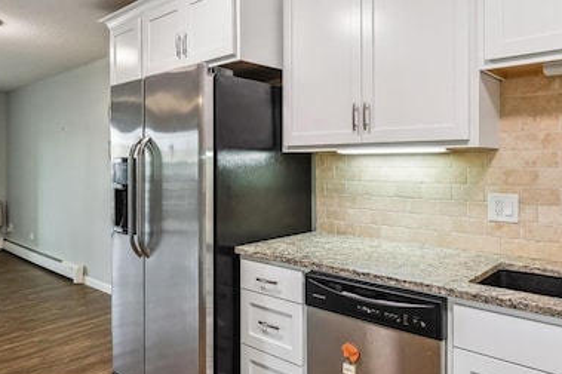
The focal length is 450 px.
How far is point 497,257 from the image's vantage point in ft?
6.40

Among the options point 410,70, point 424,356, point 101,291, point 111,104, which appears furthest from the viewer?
point 101,291

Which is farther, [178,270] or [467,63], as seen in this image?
[178,270]

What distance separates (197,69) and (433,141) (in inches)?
45.4

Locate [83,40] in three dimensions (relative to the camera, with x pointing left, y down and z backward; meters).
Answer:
(1.78, -1.34, -4.19)

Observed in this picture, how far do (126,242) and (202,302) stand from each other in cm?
71

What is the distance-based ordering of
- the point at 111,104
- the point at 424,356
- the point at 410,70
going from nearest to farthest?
the point at 424,356
the point at 410,70
the point at 111,104

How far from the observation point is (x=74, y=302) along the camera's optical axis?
457 centimetres

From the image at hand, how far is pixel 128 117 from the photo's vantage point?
263 cm

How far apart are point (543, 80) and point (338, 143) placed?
94 centimetres

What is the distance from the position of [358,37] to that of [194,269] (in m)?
1.36

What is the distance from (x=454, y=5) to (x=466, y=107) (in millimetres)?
420

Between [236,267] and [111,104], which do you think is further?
[111,104]

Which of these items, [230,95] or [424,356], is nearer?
[424,356]

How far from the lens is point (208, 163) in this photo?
218 cm

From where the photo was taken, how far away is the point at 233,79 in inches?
89.1

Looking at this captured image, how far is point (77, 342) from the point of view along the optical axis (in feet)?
11.7

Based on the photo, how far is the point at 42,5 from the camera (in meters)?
3.27

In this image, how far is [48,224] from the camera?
610 cm

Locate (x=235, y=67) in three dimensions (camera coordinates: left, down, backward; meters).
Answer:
(0.25, -0.67, -2.52)

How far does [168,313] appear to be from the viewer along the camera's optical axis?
242 centimetres

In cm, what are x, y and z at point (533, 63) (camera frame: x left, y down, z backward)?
(-95, -47, -160)

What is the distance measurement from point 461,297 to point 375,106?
36.6 inches
